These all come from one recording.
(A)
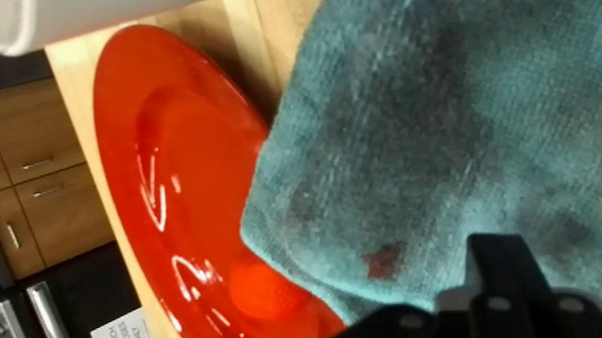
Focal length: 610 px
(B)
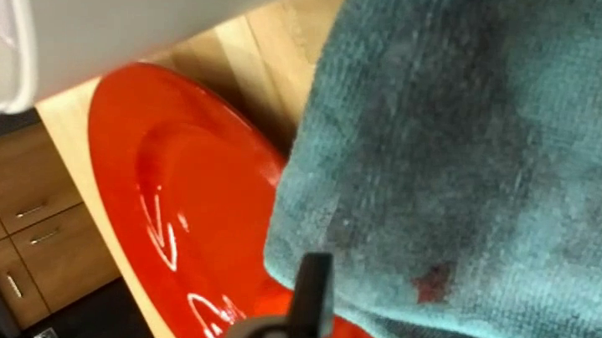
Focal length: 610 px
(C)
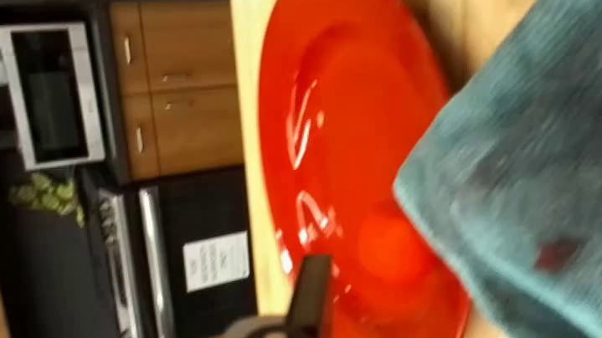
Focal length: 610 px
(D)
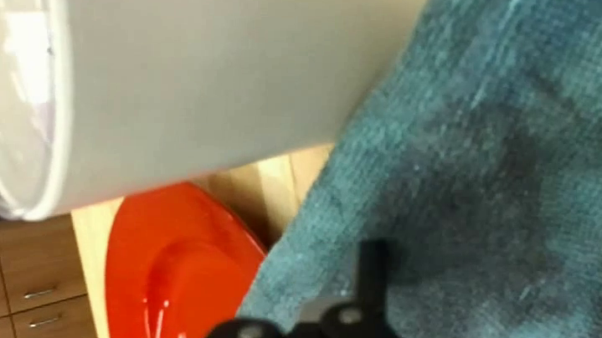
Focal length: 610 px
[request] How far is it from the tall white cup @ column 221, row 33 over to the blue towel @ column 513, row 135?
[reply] 0.07 meters.
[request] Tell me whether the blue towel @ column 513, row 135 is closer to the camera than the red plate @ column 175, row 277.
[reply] Yes.
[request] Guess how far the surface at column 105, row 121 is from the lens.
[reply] 0.13 meters.
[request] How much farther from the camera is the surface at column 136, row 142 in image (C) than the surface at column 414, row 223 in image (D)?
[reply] 2.38 meters.
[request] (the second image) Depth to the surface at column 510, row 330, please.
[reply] 0.17 meters.
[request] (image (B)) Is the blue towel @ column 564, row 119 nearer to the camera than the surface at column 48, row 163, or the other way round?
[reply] The blue towel @ column 564, row 119.
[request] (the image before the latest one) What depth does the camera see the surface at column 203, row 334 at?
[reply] 2.72 meters.
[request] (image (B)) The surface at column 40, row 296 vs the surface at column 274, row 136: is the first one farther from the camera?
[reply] Yes.
